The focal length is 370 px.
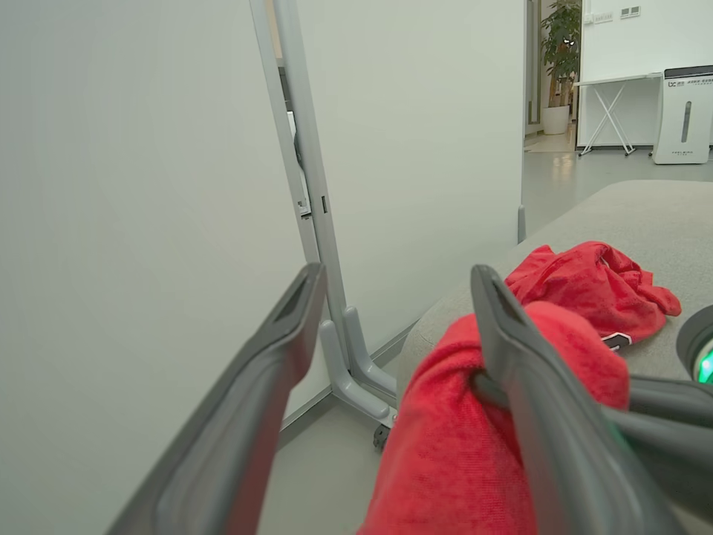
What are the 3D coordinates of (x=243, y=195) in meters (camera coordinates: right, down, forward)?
(-0.186, -0.119, 0.619)

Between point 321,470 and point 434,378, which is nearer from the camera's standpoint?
point 434,378

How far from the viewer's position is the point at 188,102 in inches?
21.08

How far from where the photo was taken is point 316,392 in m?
0.808

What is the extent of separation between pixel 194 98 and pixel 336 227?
340mm

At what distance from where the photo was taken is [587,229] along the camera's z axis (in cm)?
70.3

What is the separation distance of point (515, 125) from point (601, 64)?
2850 mm

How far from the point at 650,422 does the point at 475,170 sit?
43.59 inches

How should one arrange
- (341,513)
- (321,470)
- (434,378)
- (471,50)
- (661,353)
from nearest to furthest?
(434,378)
(661,353)
(341,513)
(321,470)
(471,50)

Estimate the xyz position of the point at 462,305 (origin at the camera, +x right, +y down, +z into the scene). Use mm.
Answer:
(161, 58, 544)

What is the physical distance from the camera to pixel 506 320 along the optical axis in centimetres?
8.0

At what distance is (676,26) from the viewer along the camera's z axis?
2.536m

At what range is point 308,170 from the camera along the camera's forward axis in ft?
2.290

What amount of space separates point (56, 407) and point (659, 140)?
12.199 feet

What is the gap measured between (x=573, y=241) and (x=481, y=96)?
23.76 inches

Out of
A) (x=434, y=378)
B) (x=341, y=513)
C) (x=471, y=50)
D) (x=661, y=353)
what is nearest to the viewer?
(x=434, y=378)

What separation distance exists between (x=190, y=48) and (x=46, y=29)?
0.165 metres

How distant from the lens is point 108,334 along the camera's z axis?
0.522 metres

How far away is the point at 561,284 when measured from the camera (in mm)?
392

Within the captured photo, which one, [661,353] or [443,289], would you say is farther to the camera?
[443,289]

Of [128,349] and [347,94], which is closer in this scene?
[128,349]

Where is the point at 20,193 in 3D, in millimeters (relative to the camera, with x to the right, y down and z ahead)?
(-387, -85, 433)

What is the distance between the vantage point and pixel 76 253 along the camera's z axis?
1.580ft
